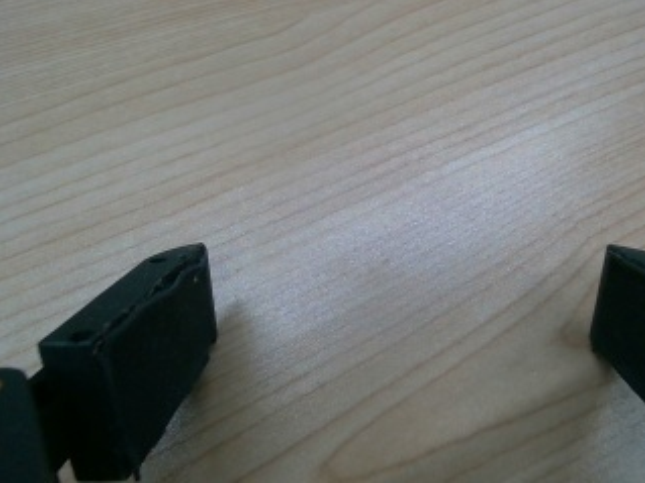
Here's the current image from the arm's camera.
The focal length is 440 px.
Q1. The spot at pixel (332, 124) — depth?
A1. approximately 5.1 inches

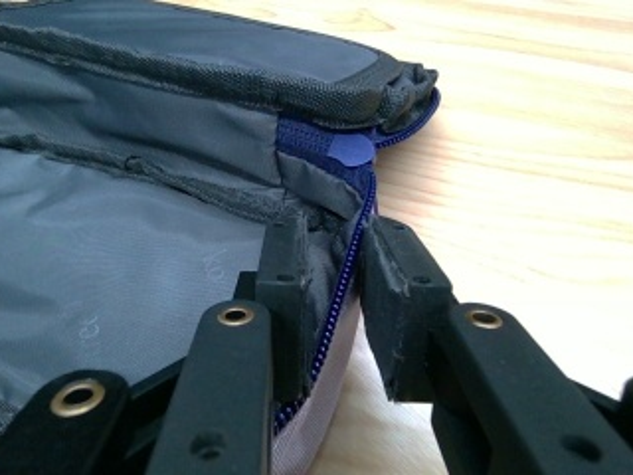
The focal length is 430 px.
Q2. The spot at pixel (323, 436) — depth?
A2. approximately 4.4 inches

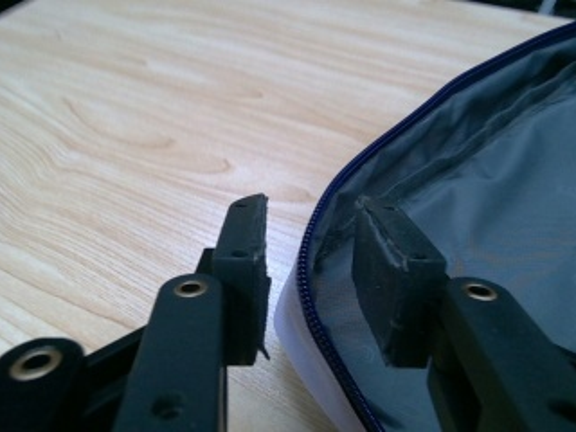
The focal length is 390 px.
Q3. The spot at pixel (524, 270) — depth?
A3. approximately 6.7 inches

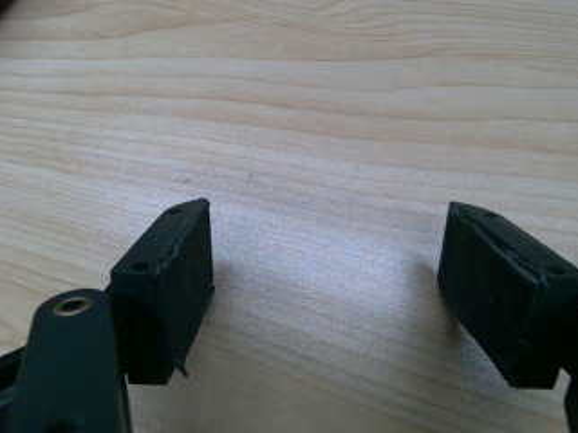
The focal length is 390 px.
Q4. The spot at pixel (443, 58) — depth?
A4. approximately 5.9 inches

